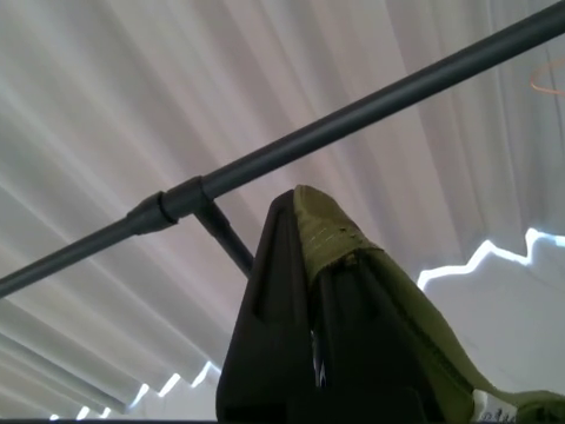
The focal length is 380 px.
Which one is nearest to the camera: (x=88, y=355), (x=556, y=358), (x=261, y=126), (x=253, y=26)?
(x=253, y=26)

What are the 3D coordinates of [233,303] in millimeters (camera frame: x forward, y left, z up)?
(1401, 183, -335)

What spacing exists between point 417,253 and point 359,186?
421 millimetres

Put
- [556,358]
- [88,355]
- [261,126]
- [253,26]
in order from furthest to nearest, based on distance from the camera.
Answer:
[88,355], [556,358], [261,126], [253,26]

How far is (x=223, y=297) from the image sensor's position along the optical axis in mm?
1384

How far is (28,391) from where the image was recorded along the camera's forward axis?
1584 millimetres

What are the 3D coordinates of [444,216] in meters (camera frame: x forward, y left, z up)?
(1.285, -0.529, -0.013)

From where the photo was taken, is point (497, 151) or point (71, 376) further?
point (71, 376)

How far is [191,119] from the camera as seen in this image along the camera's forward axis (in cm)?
94.3

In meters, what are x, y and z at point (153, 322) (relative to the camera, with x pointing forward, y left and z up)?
(1.407, 0.484, -0.411)

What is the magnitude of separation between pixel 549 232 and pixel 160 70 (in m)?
1.38

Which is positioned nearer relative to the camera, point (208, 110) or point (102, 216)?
point (208, 110)

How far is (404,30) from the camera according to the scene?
89.7cm

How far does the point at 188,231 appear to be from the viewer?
1.15m

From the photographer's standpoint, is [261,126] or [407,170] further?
[407,170]

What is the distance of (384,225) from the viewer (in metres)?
1.29

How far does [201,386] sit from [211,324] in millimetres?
332

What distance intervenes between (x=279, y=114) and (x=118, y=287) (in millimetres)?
805

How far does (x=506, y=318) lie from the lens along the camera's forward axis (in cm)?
128.6

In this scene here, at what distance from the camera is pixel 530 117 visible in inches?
43.25

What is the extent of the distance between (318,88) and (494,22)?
436mm

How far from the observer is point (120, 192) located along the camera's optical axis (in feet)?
3.44

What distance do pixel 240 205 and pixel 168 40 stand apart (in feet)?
1.62
